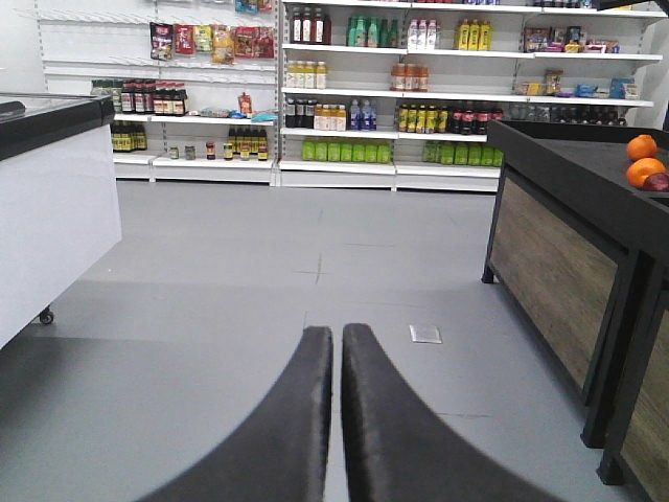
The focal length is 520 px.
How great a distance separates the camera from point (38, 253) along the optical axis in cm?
137.8

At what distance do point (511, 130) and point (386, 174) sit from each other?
198.3 cm

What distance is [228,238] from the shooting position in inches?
113.67

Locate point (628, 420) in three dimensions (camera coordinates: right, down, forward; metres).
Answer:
(0.703, 0.443, 1.229)

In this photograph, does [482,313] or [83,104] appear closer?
[83,104]

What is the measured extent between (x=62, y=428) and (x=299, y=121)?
2.93 metres

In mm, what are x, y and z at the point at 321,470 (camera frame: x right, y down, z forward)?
(-1, 30, 66)

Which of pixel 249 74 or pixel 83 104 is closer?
pixel 83 104

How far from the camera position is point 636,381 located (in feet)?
3.97

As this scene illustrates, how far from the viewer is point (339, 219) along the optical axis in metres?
3.29

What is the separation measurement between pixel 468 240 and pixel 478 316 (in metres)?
0.93

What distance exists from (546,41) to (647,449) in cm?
345.2

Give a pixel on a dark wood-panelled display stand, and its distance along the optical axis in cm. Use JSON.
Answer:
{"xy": [550, 272], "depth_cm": 173.4}

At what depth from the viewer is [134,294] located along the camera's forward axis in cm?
222.2

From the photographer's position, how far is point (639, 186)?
1.42 m

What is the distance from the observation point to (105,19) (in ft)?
12.85

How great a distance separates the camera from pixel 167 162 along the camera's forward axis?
3.94 metres

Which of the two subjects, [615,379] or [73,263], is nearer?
[615,379]
